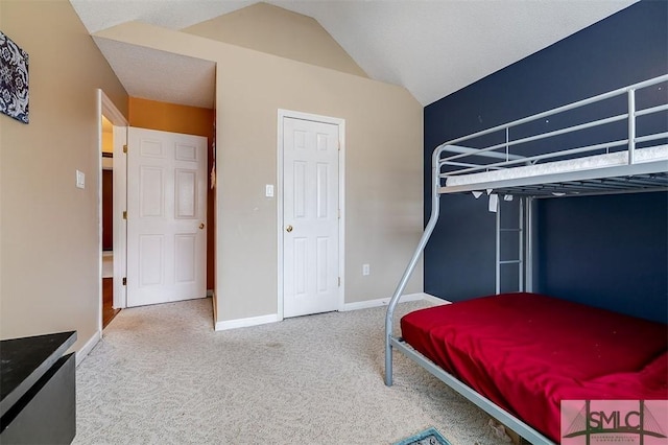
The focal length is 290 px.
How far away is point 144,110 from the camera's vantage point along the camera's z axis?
3.40m

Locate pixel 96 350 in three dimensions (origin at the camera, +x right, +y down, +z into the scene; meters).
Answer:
(-1.78, 0.96, 2.17)

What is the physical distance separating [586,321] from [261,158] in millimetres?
2590

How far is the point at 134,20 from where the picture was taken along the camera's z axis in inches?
90.2

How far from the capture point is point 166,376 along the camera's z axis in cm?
181

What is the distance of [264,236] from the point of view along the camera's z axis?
271cm

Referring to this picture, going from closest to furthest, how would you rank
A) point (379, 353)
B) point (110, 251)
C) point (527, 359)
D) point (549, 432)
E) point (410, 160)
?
point (549, 432) → point (527, 359) → point (379, 353) → point (410, 160) → point (110, 251)

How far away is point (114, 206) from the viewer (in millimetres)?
3146

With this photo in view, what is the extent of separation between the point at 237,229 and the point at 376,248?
1.52 metres

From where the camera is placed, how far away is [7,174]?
137 centimetres

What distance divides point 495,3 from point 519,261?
6.55 ft

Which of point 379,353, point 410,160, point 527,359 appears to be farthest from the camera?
point 410,160

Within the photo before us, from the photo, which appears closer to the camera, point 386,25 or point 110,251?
point 386,25

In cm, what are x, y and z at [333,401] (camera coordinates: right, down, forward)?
(0, 97, 157)

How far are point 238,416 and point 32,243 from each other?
1.42 meters

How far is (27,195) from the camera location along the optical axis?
1510mm

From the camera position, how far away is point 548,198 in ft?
7.63

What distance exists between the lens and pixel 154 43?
2.35 metres

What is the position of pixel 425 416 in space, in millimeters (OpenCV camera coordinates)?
(460, 974, 1457)

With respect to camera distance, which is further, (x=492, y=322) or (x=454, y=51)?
(x=454, y=51)

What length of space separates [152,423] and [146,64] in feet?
9.17

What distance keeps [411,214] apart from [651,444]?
271 cm

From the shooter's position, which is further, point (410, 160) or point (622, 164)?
point (410, 160)
